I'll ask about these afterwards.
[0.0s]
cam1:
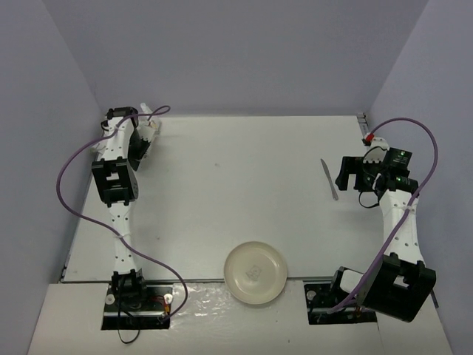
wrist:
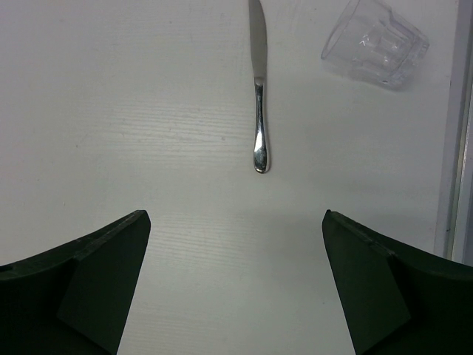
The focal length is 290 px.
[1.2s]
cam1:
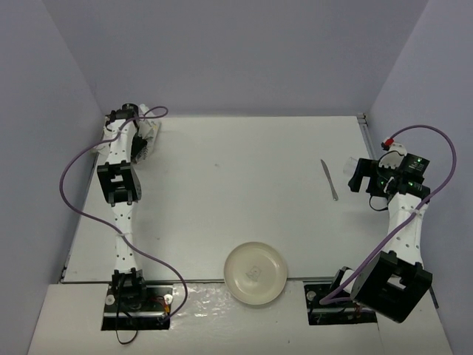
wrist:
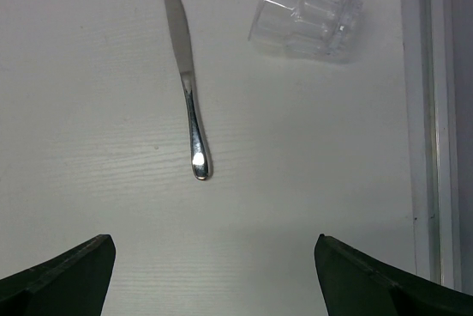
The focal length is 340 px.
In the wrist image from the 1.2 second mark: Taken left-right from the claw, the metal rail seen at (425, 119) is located 180 mm right.
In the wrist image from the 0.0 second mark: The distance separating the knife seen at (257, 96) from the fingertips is 184 mm.
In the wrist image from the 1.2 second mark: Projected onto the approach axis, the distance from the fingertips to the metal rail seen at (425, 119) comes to 153 mm.
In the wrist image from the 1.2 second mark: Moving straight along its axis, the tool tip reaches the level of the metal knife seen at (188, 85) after 192 mm.
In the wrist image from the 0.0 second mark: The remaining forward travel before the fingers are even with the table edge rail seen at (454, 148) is 126 mm.
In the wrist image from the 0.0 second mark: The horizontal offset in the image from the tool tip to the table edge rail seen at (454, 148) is 217 mm right.
